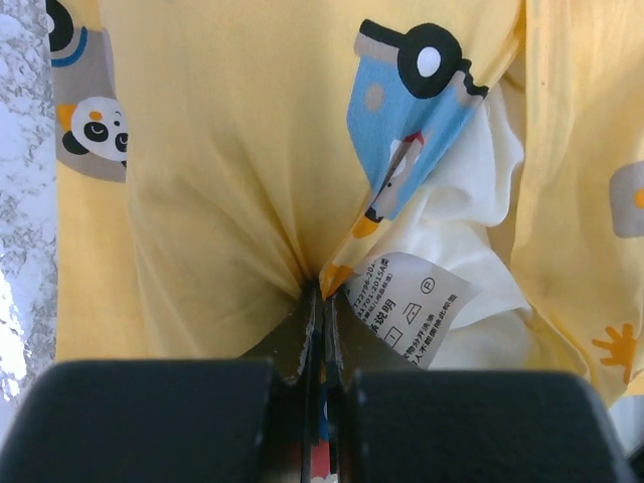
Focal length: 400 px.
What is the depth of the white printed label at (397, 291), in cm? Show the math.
True size ≈ 3.2 cm
Opposite edges: (366, 270), (448, 327)
Size in the image = √((448 - 366)² + (327 - 270)²) = 100 px
Distance = focal length · true size / size in the image = 400 · 3.2 / 100 = 12.8 cm
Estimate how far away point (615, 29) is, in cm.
12.7
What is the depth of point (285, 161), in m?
0.108
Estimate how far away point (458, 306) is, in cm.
12.5
